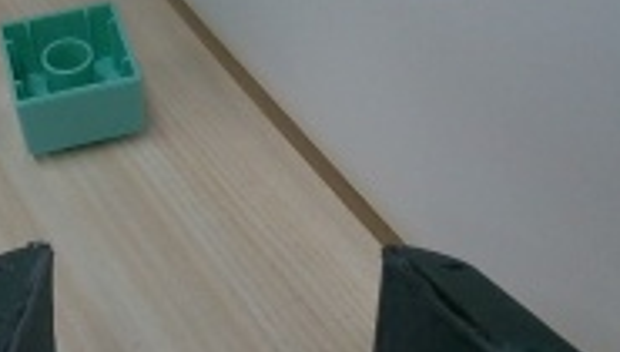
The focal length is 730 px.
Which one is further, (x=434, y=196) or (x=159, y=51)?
(x=159, y=51)

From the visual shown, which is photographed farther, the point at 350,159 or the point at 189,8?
the point at 189,8

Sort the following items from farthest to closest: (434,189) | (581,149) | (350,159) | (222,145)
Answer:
(222,145) → (350,159) → (434,189) → (581,149)

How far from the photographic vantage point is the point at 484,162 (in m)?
0.139

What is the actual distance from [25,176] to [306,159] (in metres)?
0.074

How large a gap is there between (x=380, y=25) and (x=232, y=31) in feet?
0.202

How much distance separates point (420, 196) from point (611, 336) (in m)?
0.049

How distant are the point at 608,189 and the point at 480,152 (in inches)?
0.96

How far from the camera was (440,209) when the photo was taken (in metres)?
0.154

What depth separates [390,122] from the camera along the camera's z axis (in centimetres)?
15.6

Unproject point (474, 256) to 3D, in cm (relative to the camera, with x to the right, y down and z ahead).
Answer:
(3.0, 1.6, 14.7)

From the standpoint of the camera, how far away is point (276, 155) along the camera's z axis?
196 millimetres

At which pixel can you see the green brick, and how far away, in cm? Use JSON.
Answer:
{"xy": [72, 72], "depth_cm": 18.1}

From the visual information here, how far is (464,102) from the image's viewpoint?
0.450 ft

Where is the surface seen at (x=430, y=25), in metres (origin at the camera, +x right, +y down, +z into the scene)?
(0.020, -0.026, 0.136)

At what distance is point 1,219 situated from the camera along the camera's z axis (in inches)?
6.80

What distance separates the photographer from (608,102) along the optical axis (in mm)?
114

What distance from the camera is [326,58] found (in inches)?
6.53
